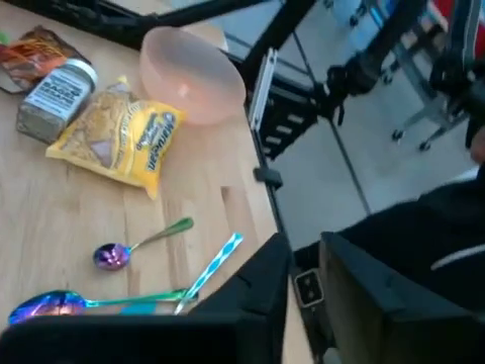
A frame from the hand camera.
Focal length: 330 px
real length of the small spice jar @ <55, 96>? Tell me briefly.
At full length, the small spice jar @ <55, 96> measures close to 117 millimeters.

